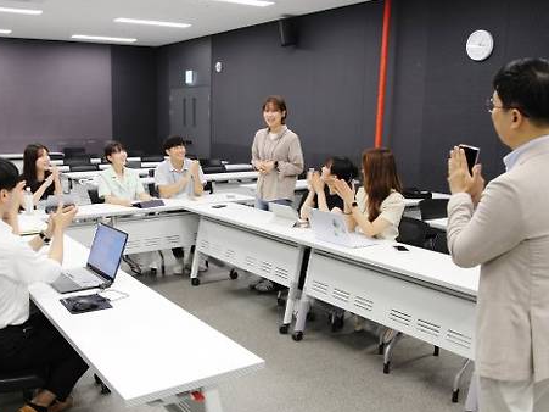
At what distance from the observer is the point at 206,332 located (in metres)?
2.16

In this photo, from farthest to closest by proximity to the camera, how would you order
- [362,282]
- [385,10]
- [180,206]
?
[385,10]
[180,206]
[362,282]

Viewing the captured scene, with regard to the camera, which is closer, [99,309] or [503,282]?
[503,282]

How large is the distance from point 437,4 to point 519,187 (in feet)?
18.3

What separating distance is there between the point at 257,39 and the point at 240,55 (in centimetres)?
57

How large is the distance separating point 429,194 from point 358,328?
232 centimetres

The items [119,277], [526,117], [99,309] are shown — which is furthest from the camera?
[119,277]

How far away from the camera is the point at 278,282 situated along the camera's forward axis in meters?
4.15

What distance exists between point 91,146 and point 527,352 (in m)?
11.4

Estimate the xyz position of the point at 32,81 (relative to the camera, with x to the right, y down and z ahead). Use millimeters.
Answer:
(-4902, -2522, 11150)

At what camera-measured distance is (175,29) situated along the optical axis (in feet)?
32.2

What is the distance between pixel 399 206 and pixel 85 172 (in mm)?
5634

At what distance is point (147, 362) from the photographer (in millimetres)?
1887

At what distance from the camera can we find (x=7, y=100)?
1093 centimetres

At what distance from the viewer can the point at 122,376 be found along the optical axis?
1.79 metres

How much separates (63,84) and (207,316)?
8.82 meters

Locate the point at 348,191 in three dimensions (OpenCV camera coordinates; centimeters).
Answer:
(47, -9, 356)

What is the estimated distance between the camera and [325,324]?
13.7 feet

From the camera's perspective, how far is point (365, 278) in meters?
3.44

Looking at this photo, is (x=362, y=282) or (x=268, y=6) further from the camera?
(x=268, y=6)

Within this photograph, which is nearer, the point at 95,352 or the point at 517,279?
the point at 517,279

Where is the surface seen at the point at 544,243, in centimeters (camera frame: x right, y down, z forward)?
(73, 10, 155)

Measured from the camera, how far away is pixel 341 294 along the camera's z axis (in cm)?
361
